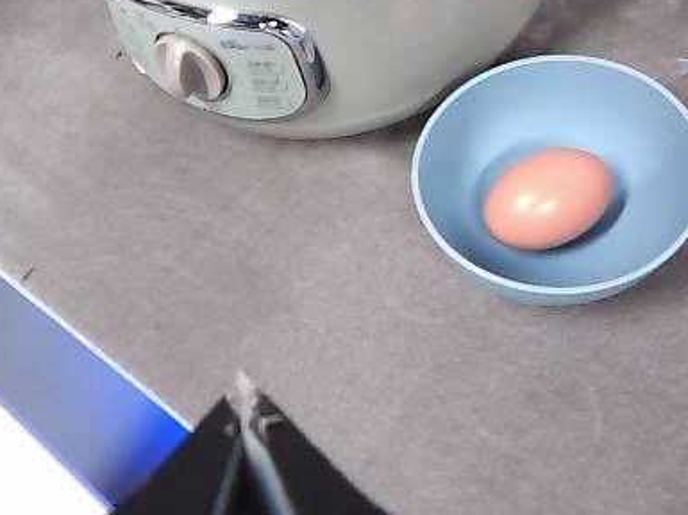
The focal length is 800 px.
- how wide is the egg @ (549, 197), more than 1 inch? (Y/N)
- Y
